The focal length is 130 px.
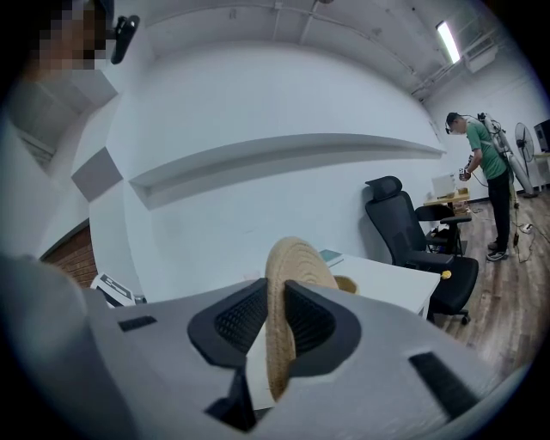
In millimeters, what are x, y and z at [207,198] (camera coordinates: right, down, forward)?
(-400, -108, 698)

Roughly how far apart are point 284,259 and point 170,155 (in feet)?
2.518

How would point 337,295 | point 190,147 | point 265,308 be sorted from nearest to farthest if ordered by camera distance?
point 337,295 → point 265,308 → point 190,147

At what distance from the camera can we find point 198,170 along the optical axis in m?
0.699

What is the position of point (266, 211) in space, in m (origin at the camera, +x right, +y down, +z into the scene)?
(-0.056, -0.029, 0.758)

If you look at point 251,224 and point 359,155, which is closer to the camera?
point 251,224

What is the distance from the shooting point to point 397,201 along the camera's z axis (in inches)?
31.51

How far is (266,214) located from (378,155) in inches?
49.84

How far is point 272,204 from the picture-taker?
0.770 meters

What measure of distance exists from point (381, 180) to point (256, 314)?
1.208 meters

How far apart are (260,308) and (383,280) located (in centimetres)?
48.9

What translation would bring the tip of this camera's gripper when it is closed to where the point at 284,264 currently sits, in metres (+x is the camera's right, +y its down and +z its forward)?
(0.014, -0.007, 0.016)

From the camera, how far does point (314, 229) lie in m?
0.807

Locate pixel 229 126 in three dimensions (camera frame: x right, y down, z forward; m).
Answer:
(-0.249, -0.482, 0.591)

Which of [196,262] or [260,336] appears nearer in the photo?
[260,336]

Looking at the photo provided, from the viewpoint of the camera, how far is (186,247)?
64.9 centimetres

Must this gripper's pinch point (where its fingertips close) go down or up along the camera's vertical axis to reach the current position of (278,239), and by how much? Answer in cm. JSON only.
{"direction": "down", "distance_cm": 8.1}

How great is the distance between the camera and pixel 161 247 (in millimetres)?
616

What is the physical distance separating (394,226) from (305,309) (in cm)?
104.9

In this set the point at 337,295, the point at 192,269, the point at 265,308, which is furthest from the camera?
the point at 192,269

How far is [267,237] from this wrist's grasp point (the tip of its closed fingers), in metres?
0.643

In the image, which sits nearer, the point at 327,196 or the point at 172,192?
the point at 172,192

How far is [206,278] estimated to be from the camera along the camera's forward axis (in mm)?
654

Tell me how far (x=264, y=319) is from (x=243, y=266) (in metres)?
0.666

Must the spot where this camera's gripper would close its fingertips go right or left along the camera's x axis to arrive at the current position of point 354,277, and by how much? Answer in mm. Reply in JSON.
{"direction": "right", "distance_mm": 322}

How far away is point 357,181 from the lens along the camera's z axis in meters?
0.923

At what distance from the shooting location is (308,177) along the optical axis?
83.3 cm
